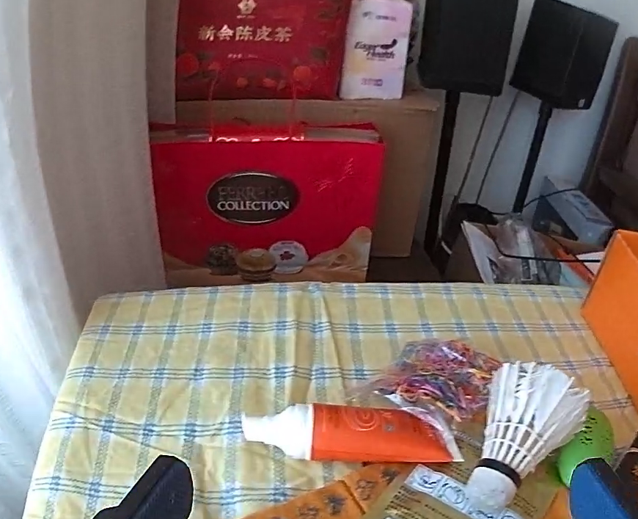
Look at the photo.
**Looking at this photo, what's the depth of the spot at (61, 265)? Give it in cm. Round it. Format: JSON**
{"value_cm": 32}

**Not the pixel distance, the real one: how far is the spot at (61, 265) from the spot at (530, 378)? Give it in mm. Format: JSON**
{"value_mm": 343}

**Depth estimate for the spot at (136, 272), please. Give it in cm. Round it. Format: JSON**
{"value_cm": 48}

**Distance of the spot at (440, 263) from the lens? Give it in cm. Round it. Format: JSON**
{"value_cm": 89}

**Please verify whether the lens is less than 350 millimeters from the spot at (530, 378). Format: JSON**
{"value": true}

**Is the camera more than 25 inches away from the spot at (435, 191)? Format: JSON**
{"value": true}

